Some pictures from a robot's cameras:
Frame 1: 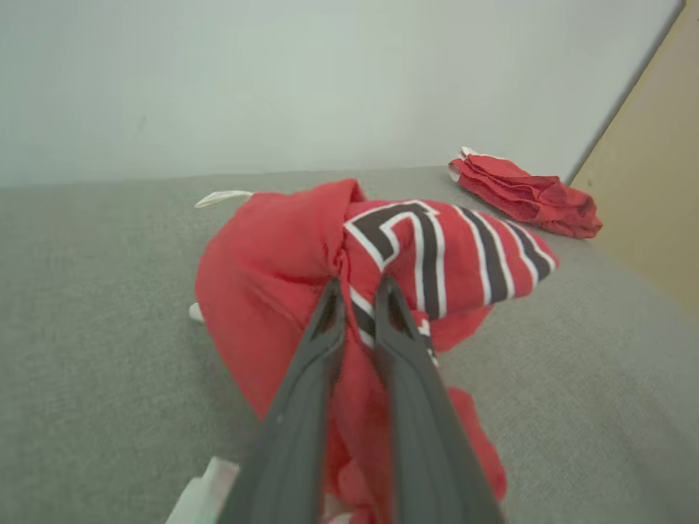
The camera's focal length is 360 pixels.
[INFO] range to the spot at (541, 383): 238 millimeters
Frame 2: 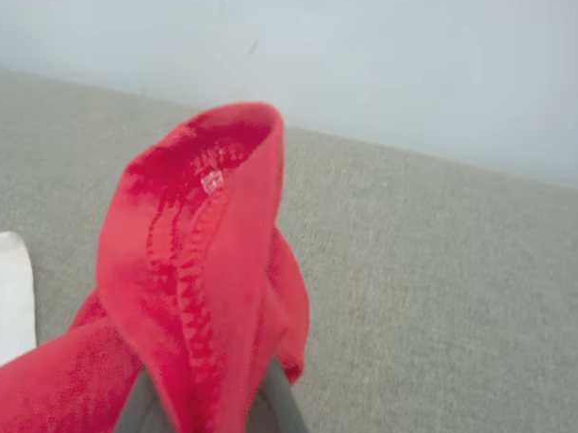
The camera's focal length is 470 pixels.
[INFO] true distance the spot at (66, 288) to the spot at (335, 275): 130 millimeters
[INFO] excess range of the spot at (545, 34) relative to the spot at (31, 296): 222 millimeters
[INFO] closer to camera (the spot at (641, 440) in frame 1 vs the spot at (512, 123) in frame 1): the spot at (641, 440) in frame 1
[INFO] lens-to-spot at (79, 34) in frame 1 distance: 336 millimeters
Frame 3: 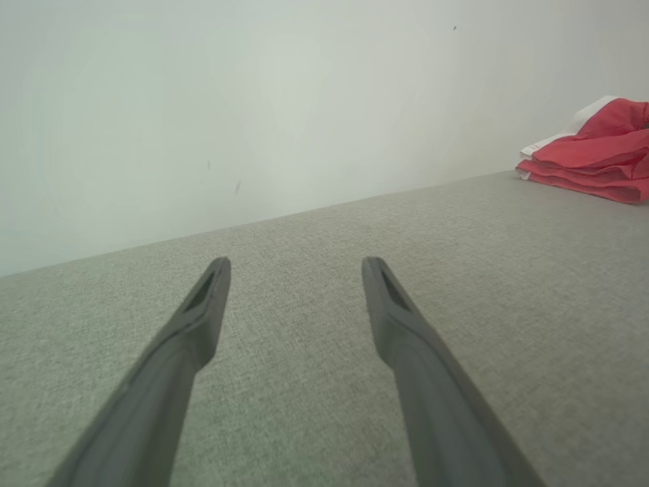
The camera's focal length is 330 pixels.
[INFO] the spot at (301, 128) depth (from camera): 485 millimeters
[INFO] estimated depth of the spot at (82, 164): 345 millimeters
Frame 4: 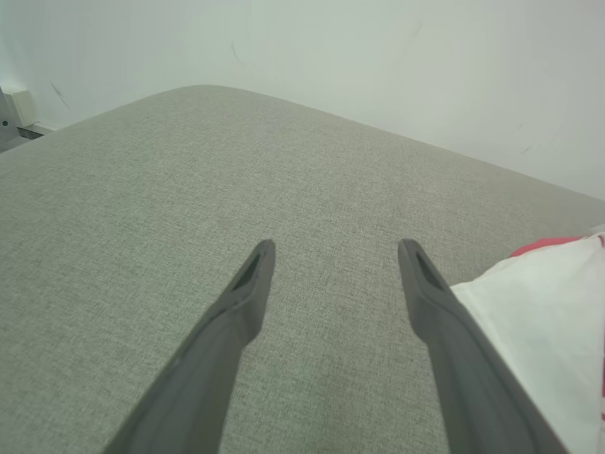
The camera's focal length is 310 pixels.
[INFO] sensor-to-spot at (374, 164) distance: 328 millimeters
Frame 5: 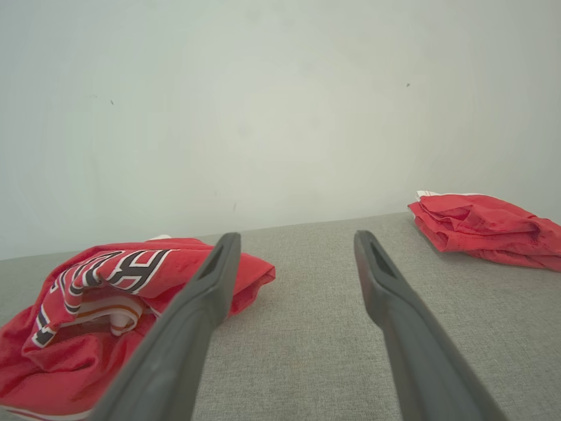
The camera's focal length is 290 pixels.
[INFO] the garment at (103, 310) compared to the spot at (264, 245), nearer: the garment at (103, 310)
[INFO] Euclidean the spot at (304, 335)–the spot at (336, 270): 103 millimeters
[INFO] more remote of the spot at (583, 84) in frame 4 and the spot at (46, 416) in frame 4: the spot at (583, 84) in frame 4
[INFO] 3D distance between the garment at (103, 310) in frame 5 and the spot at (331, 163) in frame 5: 490 millimeters
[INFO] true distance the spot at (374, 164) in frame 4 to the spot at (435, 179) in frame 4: 71 millimeters
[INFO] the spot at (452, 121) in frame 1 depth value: 711 millimeters
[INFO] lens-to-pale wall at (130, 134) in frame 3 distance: 364 millimeters
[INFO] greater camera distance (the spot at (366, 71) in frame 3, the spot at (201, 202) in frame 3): the spot at (366, 71) in frame 3
